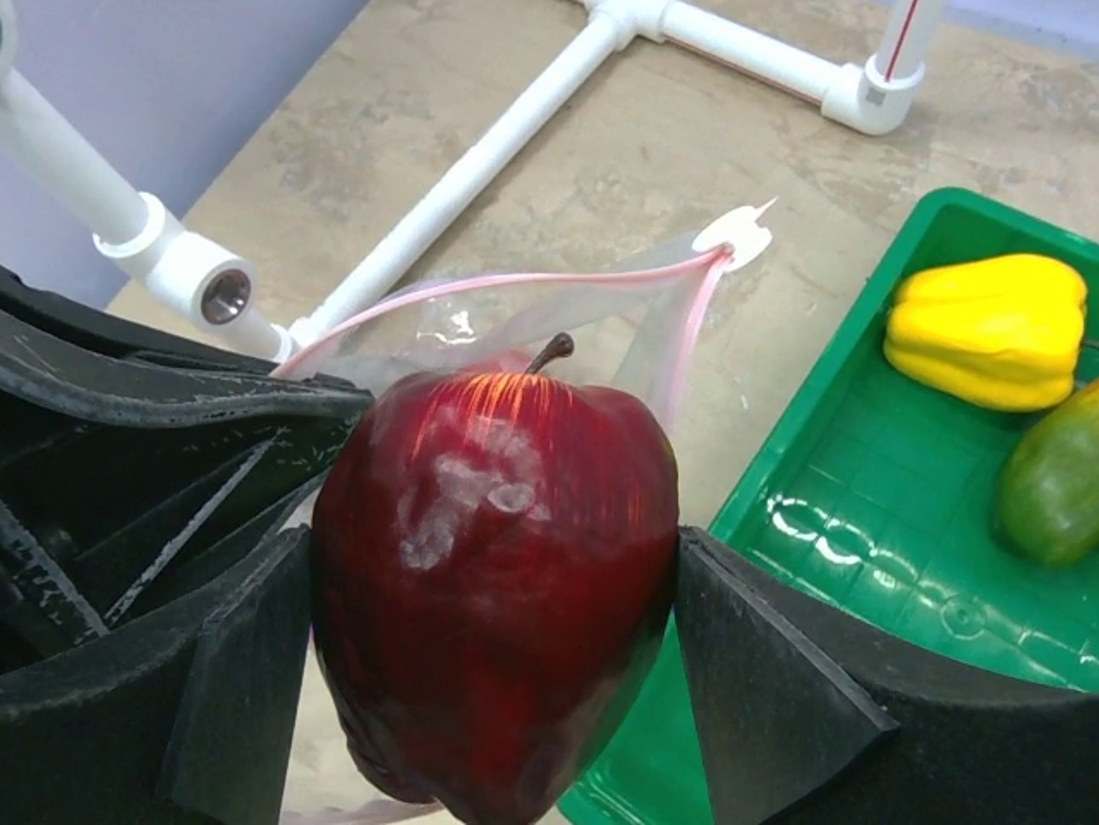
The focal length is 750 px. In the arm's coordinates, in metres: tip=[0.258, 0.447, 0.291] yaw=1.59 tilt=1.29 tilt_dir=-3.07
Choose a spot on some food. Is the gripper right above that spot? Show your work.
Food: at (495, 537)
Where the gripper would land: (496, 554)
Error right in the image ≈ 0.006 m
Error up in the image ≈ -0.006 m (measured parallel to the ground, though from here the point appears above the landing spot)
Image right, in the arm's axes = (cos(yaw), sin(yaw)) = (cos(1.59), sin(1.59)) = (-0.019, 1.000)
Image up, in the arm's axes = (-sin(yaw), cos(yaw)) = (-1.000, -0.019)
Move = error right · image right + error up · image up = 0.006 · (-0.019, 1.000) + (-0.006) · (-1.000, -0.019) = (0.006, 0.006) m
Goal = tip + move = (0.258, 0.447) + (0.006, 0.006) = (0.264, 0.453) m
Length of the move = √(0.006² + 0.006²) = 0.008 m
Lined up (within 0.02 m)? 0.008 < 0.02, so yes
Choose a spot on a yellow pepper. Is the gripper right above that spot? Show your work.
Yellow pepper: at (986, 322)
Where the gripper would land: (496, 554)
Error right in the image ≈ 0.206 m
Error up in the image ≈ 0.161 m
Image right, in the arm's axes = (cos(yaw), sin(yaw)) = (cos(1.59), sin(1.59)) = (-0.019, 1.000)
Image up, in the arm's axes = (-sin(yaw), cos(yaw)) = (-1.000, -0.019)
Move = error right · image right + error up · image up = 0.206 · (-0.019, 1.000) + 0.161 · (-1.000, -0.019) = (-0.165, 0.203) m
Goal = tip + move = (0.258, 0.447) + (-0.165, 0.203) = (0.093, 0.650) m
Length of the move = √((-0.165)² + 0.203²) = 0.262 m
Lined up (within 0.02 m)? 0.262 ≥ 0.02, so no
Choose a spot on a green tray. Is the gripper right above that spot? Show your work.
Green tray: at (854, 514)
Where the gripper would land: (496, 554)
Error right in the image ≈ 0.145 m
Error up in the image ≈ 0.090 m
Image right, in the arm's axes = (cos(yaw), sin(yaw)) = (cos(1.59), sin(1.59)) = (-0.019, 1.000)
Image up, in the arm's axes = (-sin(yaw), cos(yaw)) = (-1.000, -0.019)
Move = error right · image right + error up · image up = 0.145 · (-0.019, 1.000) + 0.090 · (-1.000, -0.019) = (-0.093, 0.143) m
Goal = tip + move = (0.258, 0.447) + (-0.093, 0.143) = (0.165, 0.590) m
Length of the move = √((-0.093)² + 0.143²) = 0.171 m
Lined up (within 0.02 m)? 0.171 ≥ 0.02, so no
